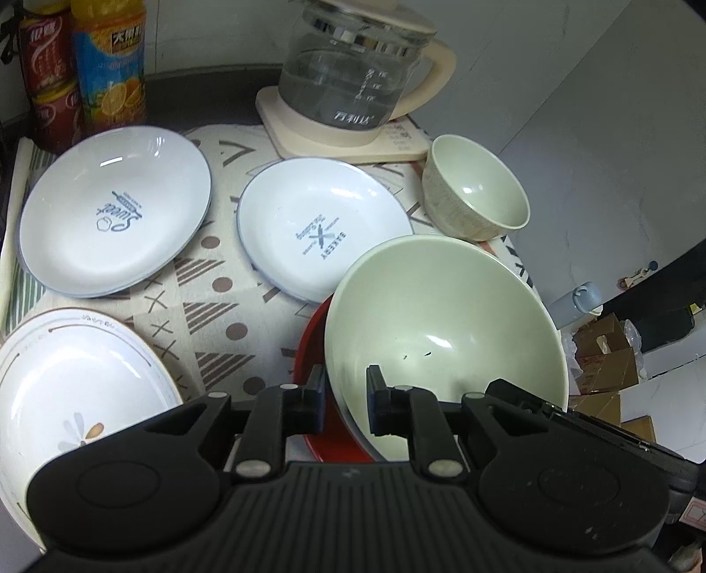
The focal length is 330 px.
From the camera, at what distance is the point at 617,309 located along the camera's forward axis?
3.738 ft

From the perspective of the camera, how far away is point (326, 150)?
1.154 ft

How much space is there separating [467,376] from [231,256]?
0.725 feet

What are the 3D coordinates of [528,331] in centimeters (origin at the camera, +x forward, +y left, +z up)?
(19.6, -12.0, -2.5)

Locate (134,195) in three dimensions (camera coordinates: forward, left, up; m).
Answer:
(0.270, 0.217, 0.100)

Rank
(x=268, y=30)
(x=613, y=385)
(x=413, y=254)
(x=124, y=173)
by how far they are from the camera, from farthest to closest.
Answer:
(x=613, y=385) → (x=268, y=30) → (x=124, y=173) → (x=413, y=254)

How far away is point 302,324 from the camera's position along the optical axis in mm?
279

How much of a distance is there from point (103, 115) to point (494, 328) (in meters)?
0.42

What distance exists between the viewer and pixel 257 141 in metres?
0.35

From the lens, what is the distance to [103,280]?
0.23 metres

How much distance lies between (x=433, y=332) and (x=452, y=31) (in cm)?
53.9

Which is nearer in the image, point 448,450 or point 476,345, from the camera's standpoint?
point 448,450

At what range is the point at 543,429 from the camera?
71 millimetres

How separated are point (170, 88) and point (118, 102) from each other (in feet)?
0.32

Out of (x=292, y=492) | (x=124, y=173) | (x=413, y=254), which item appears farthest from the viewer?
(x=124, y=173)

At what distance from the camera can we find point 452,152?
0.39m

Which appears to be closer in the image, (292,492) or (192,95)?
(292,492)

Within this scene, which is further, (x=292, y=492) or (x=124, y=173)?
(x=124, y=173)

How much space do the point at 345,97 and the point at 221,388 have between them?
0.978 ft

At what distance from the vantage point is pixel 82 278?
0.22m

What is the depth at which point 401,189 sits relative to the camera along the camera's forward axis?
401mm

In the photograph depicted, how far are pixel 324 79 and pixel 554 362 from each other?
32.2cm

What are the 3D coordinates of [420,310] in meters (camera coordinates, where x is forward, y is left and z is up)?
(0.224, -0.049, -0.011)
